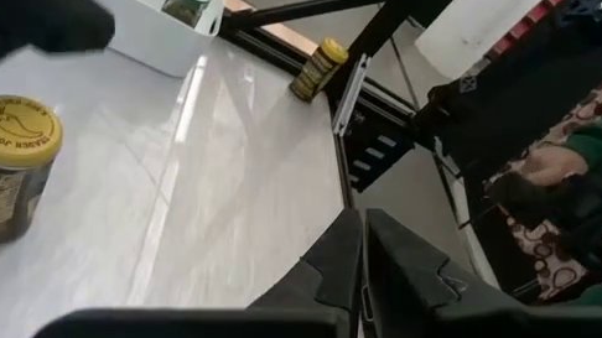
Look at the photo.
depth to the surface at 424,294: 0.062 meters
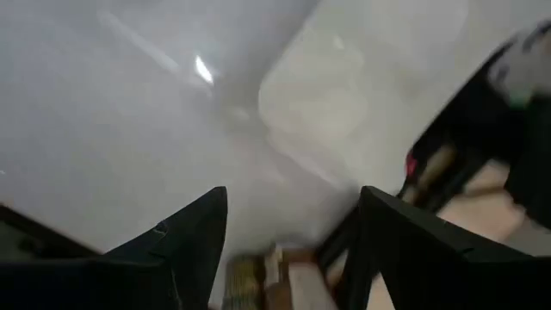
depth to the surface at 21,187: 0.296 meters
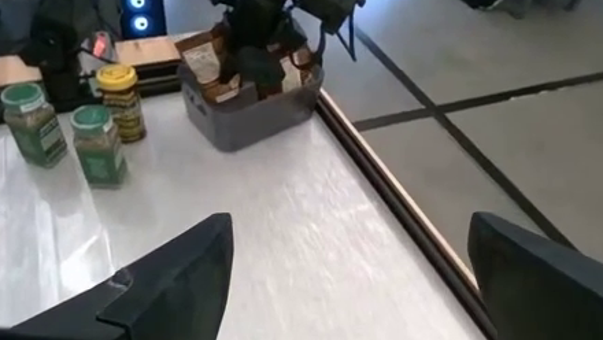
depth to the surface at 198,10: 2.790 meters
